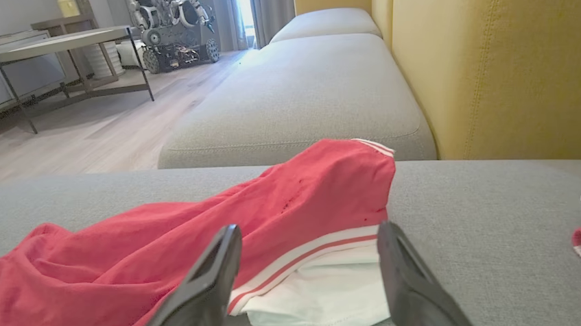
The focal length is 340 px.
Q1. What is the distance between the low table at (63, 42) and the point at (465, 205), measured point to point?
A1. 93.0 inches.

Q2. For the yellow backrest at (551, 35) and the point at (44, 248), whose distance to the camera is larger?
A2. The yellow backrest at (551, 35).

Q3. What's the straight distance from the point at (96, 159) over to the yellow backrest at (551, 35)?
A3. 67.4 inches.

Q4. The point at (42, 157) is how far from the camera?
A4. 68.3 inches.

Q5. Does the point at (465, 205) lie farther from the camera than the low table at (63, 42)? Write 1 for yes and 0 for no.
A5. 0

